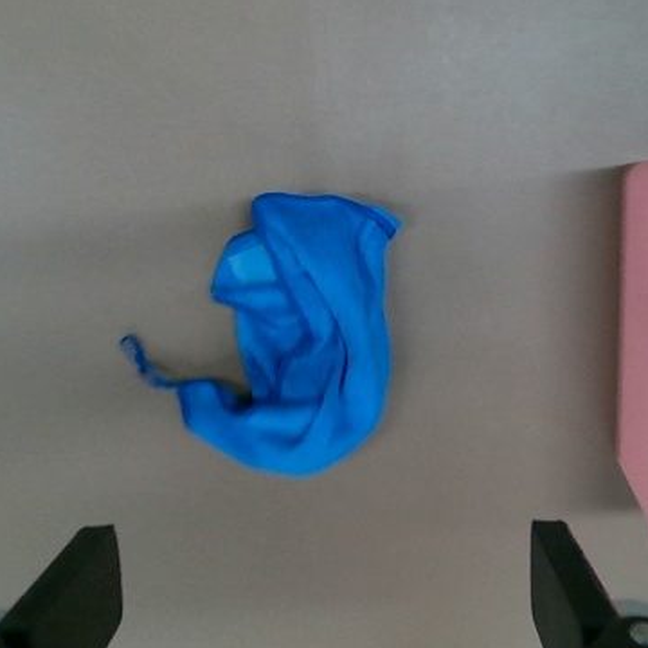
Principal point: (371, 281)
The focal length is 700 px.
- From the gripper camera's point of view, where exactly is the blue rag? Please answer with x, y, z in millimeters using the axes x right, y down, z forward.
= [-45, -2, 445]
